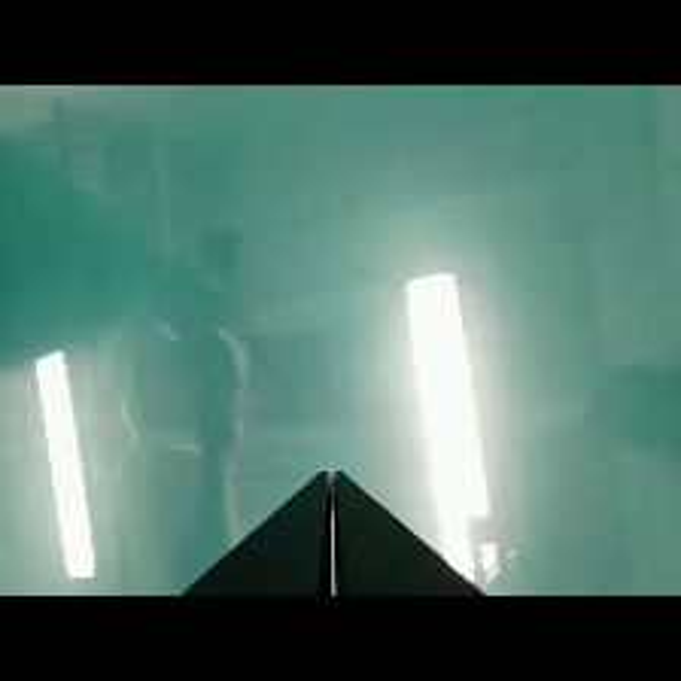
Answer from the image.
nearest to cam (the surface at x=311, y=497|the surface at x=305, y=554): The surface at x=305, y=554
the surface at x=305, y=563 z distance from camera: 14.0 cm
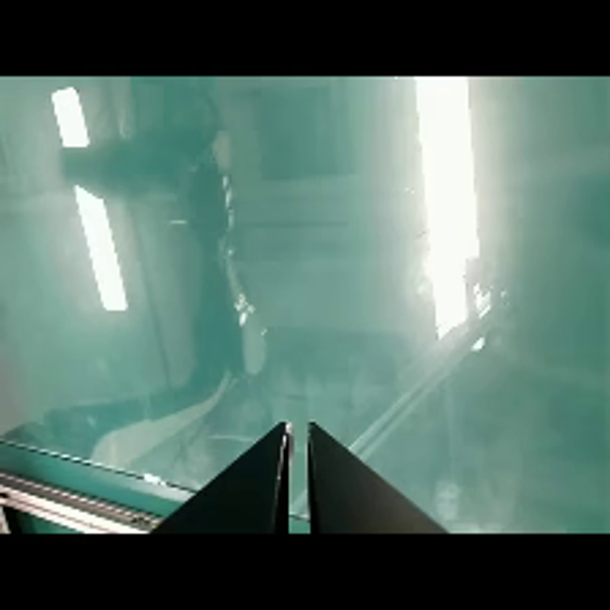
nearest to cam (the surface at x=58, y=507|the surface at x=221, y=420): The surface at x=221, y=420
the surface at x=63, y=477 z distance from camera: 53.0 cm
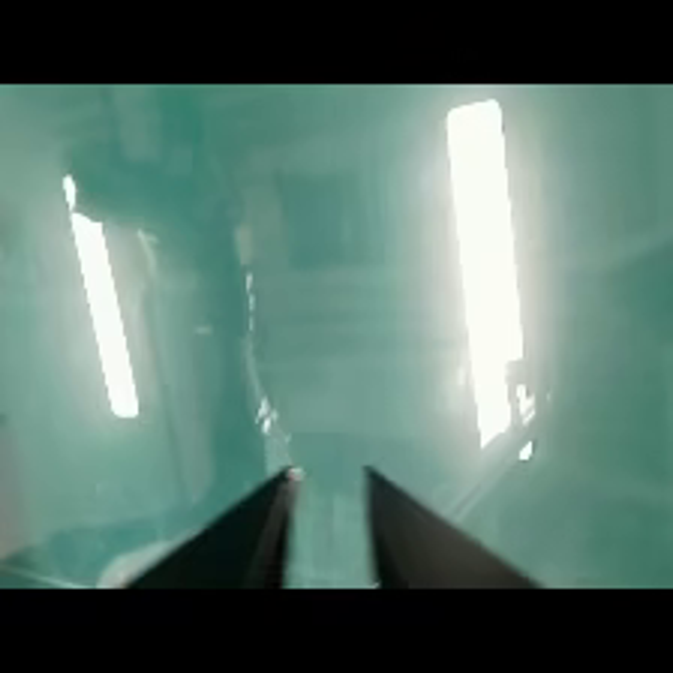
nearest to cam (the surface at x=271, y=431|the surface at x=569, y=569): The surface at x=569, y=569
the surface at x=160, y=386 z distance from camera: 41.1 cm
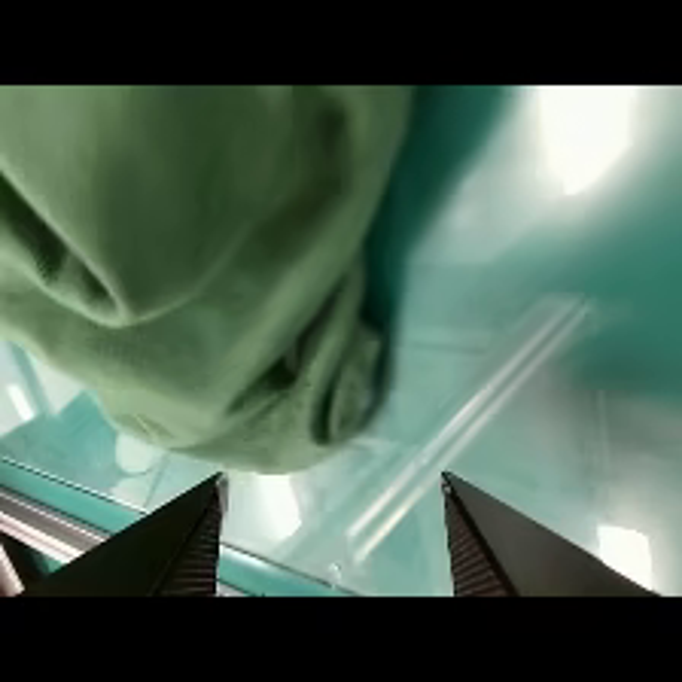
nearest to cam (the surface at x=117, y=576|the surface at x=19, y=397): The surface at x=117, y=576
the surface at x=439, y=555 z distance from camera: 25.3 cm
